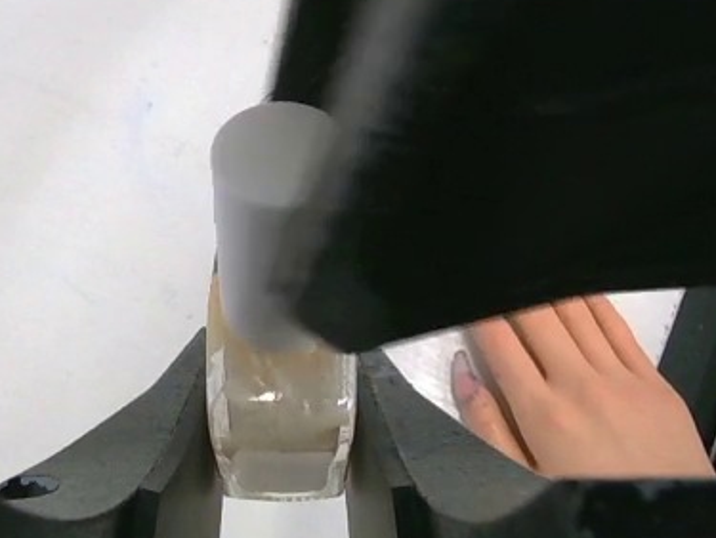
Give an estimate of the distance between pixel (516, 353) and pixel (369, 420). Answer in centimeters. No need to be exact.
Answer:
25 cm
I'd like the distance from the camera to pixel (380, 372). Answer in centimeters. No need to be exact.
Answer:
12 cm
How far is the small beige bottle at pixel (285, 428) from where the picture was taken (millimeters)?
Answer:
108 mm
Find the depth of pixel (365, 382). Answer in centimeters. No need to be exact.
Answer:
12 cm
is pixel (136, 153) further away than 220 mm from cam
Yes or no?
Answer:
Yes
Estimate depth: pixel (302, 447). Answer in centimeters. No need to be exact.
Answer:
11 cm
